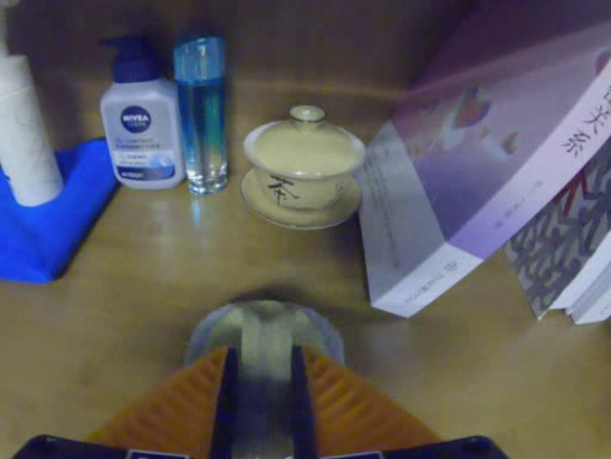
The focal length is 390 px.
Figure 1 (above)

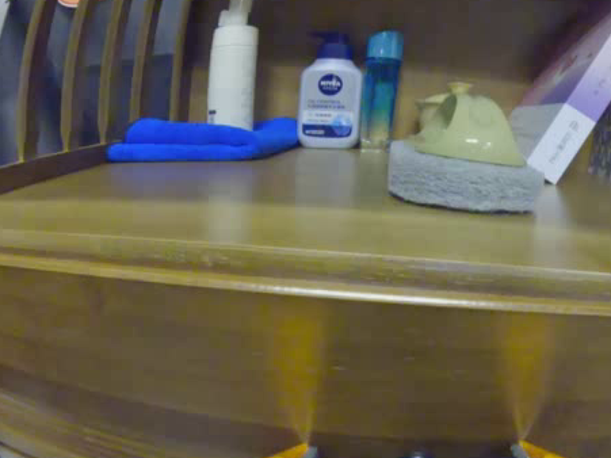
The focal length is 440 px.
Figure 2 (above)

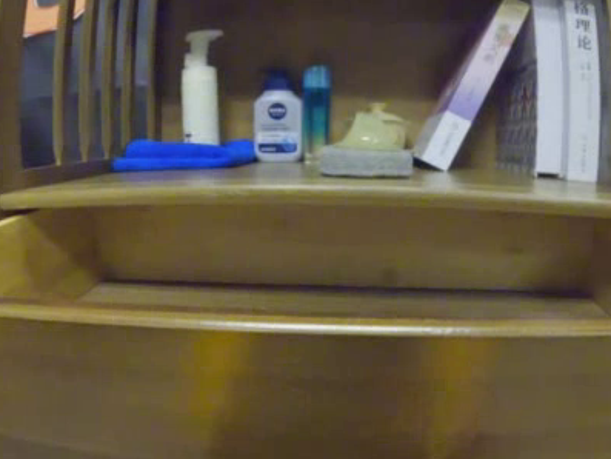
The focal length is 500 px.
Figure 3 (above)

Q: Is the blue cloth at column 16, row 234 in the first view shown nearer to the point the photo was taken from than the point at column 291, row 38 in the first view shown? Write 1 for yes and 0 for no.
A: 1
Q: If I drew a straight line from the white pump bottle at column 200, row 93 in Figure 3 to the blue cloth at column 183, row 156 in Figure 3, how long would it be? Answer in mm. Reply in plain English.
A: approx 110 millimetres
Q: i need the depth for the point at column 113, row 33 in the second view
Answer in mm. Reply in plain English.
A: That's 322 millimetres.
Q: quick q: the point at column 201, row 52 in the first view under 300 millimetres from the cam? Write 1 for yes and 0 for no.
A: 1
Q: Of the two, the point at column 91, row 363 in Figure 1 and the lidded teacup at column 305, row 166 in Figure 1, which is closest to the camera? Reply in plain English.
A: The point at column 91, row 363 in Figure 1 is closer to the camera.
